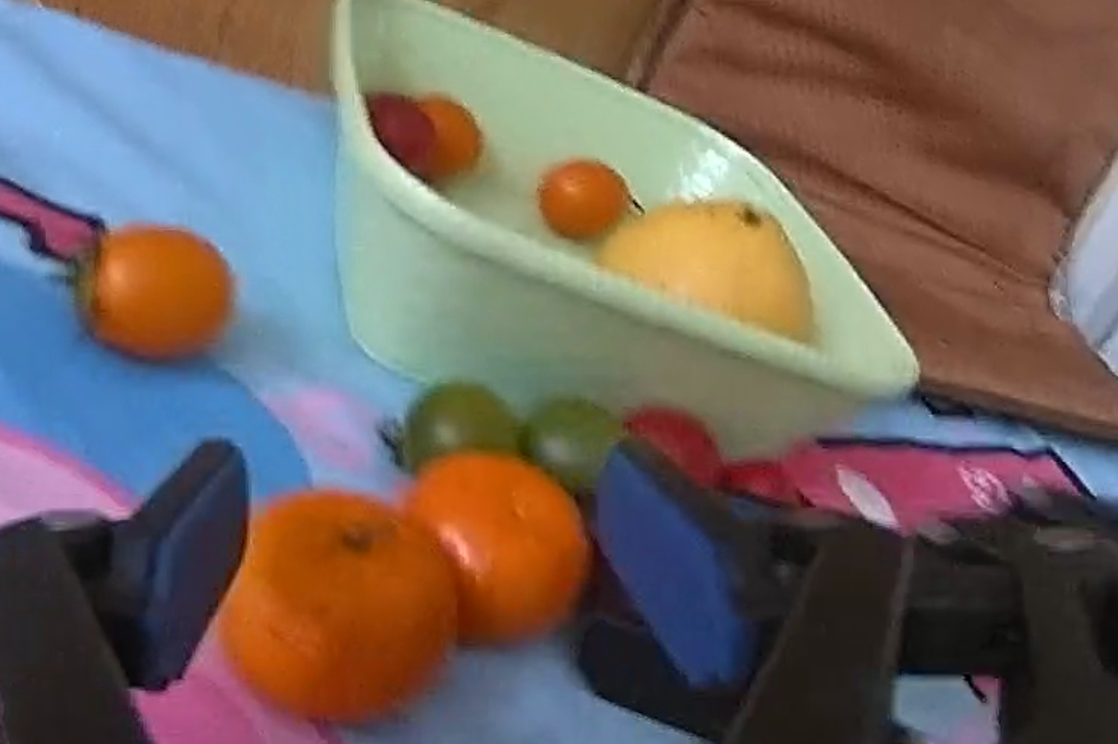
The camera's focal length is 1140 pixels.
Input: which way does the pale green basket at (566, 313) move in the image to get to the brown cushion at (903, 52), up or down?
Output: up
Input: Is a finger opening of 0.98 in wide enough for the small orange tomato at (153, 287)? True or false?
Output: false
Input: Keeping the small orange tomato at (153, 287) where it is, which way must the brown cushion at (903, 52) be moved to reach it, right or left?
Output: left
